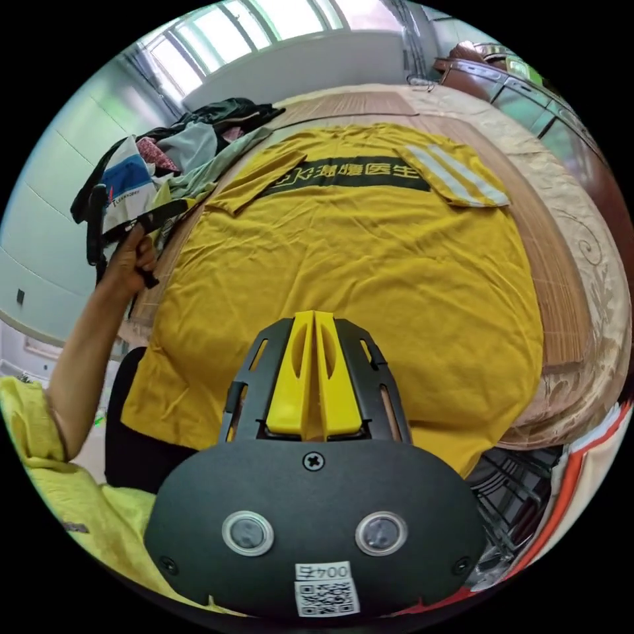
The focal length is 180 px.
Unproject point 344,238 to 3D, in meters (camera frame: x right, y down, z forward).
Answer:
(0.033, -0.104, 0.215)

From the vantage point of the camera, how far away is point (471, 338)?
142 mm

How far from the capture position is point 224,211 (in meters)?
0.323

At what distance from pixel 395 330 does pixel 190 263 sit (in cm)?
37.3

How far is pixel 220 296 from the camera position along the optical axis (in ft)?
0.803

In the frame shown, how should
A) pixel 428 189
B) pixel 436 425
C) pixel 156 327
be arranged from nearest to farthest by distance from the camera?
pixel 436 425 → pixel 428 189 → pixel 156 327

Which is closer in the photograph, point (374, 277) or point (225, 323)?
point (374, 277)

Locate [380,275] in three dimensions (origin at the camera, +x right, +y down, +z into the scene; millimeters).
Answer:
(67, -49, 187)

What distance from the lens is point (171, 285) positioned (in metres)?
0.296

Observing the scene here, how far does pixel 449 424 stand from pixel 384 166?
0.393 metres

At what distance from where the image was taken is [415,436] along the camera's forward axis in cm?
14.7

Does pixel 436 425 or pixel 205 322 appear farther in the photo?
pixel 205 322

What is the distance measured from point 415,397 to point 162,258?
2.001 ft

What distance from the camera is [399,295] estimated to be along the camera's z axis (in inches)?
6.90

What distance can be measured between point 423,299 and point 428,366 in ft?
0.217

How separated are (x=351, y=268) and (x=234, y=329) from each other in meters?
0.160

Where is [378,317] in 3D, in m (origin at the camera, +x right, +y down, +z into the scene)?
(0.060, -0.003, 0.174)

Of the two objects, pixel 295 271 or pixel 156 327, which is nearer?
pixel 295 271

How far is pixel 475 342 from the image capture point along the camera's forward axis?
0.460 ft

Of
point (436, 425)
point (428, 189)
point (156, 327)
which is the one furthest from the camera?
point (156, 327)

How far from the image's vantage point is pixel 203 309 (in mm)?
248

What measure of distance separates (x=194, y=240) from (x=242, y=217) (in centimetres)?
13.0

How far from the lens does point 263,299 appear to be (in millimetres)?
219
